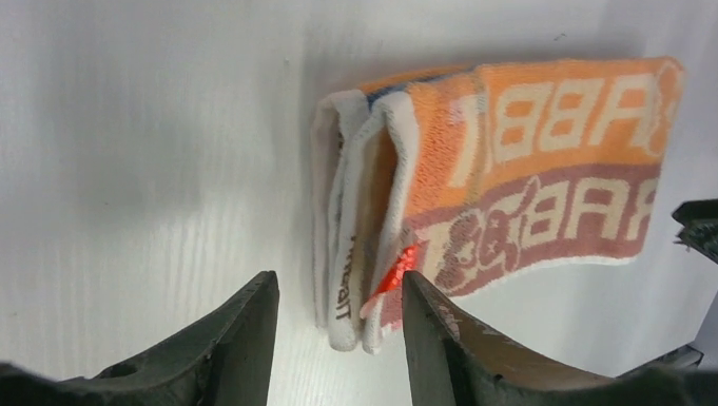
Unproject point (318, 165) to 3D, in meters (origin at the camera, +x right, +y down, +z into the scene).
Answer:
(-0.017, -0.016, 0.192)

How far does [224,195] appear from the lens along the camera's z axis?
17.4cm

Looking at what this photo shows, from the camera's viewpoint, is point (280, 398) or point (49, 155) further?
point (280, 398)

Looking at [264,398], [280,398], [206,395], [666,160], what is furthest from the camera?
[666,160]

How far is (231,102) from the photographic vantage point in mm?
164

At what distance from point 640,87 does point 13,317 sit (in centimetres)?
31.0

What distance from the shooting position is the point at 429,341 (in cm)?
9.6

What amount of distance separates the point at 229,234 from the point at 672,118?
265mm

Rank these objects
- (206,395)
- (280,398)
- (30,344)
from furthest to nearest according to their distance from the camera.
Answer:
(280,398) > (30,344) > (206,395)

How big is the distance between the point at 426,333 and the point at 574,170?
212mm

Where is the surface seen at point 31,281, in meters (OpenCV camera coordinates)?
(-0.108, 0.026, 0.144)

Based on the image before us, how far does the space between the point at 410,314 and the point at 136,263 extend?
103mm

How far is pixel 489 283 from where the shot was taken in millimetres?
267

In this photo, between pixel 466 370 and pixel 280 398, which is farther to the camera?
pixel 280 398

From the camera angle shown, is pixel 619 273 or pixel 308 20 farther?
pixel 619 273

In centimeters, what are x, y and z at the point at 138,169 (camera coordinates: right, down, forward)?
(-7.5, -1.2, 15.3)

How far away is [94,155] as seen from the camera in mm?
144

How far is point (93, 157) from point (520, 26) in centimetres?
20.5

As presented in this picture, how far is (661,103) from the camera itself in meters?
0.267

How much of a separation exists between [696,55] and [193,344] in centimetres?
41.8

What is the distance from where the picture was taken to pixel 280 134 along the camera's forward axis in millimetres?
180

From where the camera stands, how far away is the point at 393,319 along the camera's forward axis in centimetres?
22.9

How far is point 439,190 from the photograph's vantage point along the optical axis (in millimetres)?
202
